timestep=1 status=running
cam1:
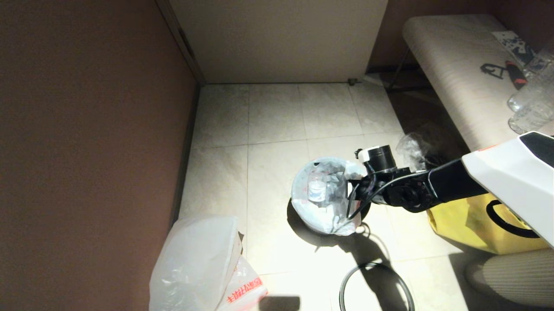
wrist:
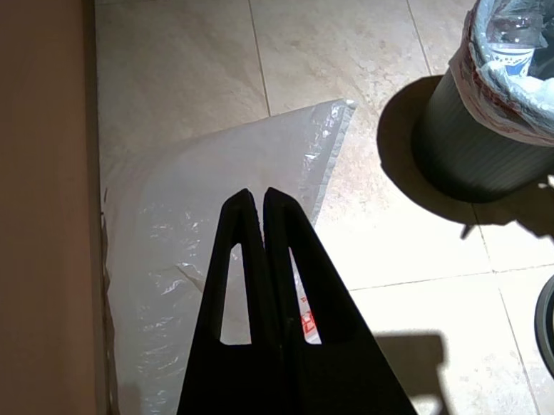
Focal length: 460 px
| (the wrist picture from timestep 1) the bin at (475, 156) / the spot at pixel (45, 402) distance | 59.7cm |
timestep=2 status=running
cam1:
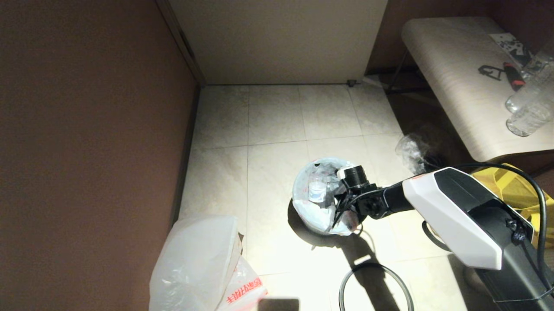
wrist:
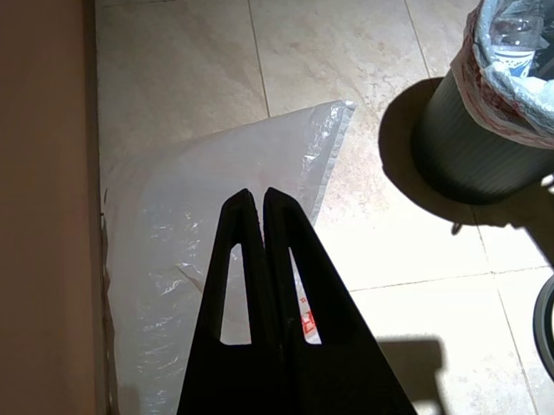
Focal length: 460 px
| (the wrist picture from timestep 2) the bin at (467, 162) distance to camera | 69.9cm |
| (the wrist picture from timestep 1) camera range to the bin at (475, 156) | 67.1cm |
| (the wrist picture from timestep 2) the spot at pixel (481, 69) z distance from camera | 55.3cm |
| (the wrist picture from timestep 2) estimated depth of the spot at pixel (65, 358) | 43.7cm |
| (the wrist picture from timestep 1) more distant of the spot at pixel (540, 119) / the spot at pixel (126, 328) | The spot at pixel (540, 119) |
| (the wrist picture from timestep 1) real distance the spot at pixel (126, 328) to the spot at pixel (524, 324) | 60.0cm |
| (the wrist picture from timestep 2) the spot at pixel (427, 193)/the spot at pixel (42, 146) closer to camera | The spot at pixel (42, 146) |
